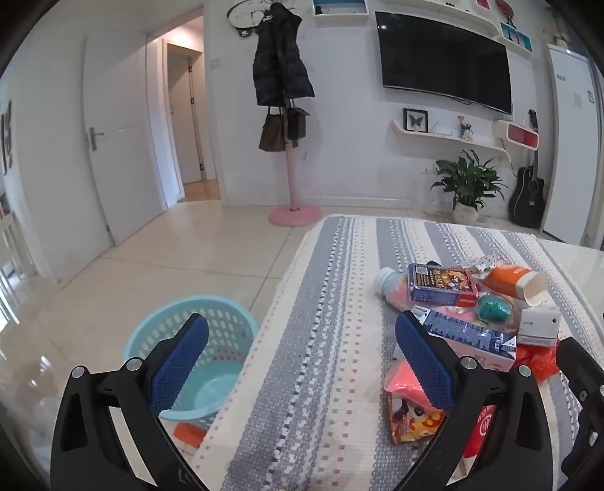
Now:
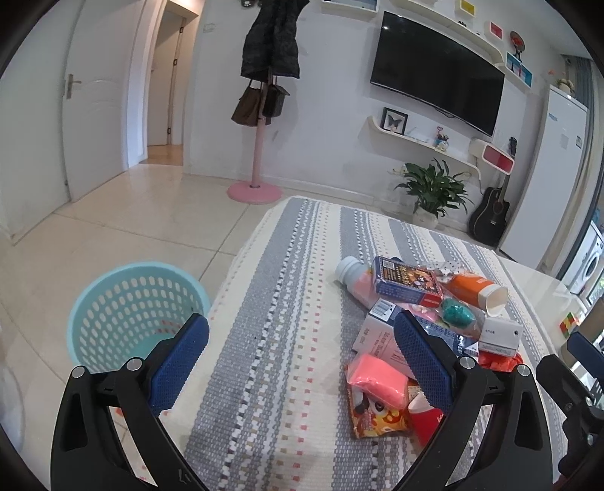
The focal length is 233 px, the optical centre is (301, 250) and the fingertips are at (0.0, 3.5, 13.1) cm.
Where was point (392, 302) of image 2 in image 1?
[427, 307]
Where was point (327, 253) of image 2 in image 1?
[366, 267]
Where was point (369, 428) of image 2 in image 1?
[406, 433]
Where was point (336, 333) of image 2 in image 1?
[378, 343]
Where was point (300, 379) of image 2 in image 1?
[342, 390]
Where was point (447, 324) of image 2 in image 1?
[485, 321]
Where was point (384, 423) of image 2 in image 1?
[422, 428]
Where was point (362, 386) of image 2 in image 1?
[400, 393]
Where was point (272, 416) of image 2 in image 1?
[315, 426]
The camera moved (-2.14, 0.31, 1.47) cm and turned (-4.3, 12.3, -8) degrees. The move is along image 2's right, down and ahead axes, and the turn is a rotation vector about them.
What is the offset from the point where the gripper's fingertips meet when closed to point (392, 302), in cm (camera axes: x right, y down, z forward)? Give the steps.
Same point in image 1: (427, 307)
Lens distortion: too large to triangulate
Depth ≈ 25.7 cm
Right of the camera ≈ 10.8 cm
Down from the camera ≈ 6.2 cm
From the fingertips = (right, down, depth) - fingertips = (10.8, 6.2, 25.7) - (0.0, 3.5, 13.1) = (10.8, 2.7, 12.6) cm
Between the fingers? no
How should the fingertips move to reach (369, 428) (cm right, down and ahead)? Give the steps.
Same point in image 1: (406, 433)
Lens distortion: too large to triangulate
Depth ≈ 14.9 cm
Right of the camera ≈ 5.8 cm
Down from the camera ≈ 15.2 cm
From the fingertips = (right, down, depth) - fingertips = (5.8, 15.2, 14.9) - (0.0, 3.5, 13.1) = (5.8, 11.7, 1.8) cm
Between the fingers? no
